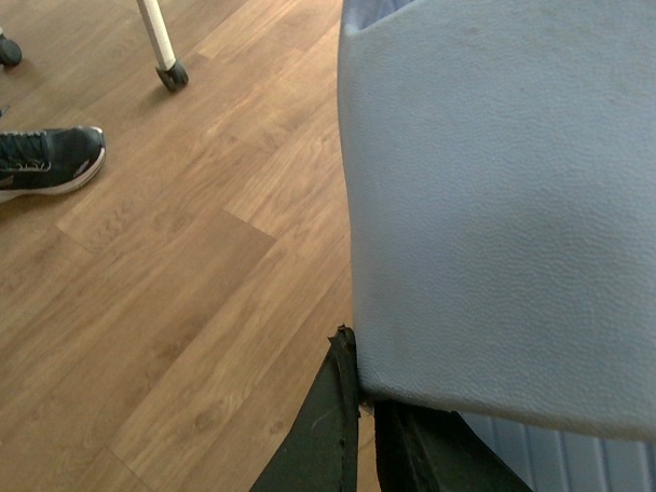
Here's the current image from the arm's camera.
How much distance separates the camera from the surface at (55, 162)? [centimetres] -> 65.7
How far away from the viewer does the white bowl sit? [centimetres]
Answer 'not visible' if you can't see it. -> not visible
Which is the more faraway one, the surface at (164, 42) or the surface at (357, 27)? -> surface at (164, 42)
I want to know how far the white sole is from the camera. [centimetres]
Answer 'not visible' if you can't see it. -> 67.5
